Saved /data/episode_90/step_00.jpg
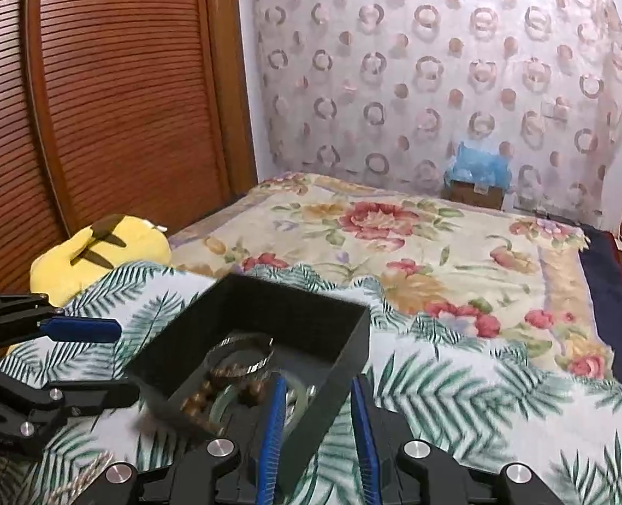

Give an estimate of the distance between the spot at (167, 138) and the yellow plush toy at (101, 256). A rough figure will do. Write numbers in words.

fifty-nine centimetres

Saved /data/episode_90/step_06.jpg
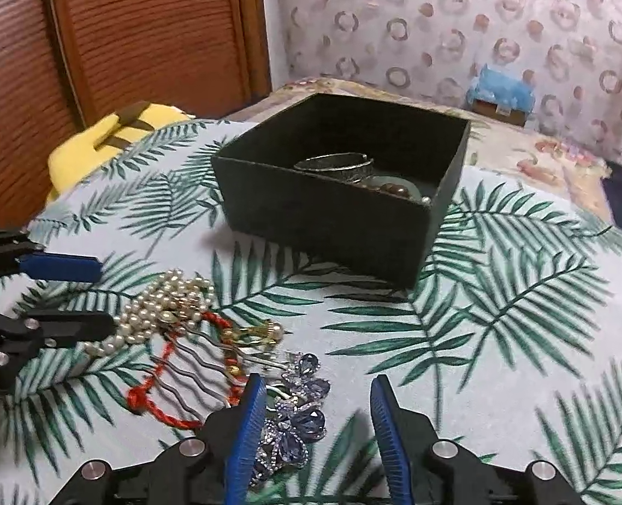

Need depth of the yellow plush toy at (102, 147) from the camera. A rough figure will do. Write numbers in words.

fifty-eight centimetres

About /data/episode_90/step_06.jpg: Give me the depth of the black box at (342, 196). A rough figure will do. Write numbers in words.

sixteen centimetres

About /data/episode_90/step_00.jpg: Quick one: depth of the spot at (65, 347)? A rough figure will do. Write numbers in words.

thirty centimetres

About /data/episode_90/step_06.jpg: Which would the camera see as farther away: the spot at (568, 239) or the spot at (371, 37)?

the spot at (371, 37)

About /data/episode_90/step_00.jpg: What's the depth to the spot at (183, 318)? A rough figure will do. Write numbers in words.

twenty-four centimetres

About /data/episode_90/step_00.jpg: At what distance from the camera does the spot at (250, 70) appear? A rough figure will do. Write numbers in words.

two hundred four centimetres

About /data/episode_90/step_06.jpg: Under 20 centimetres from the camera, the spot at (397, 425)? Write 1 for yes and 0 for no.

1

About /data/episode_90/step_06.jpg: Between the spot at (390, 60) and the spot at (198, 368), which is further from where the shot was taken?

the spot at (390, 60)

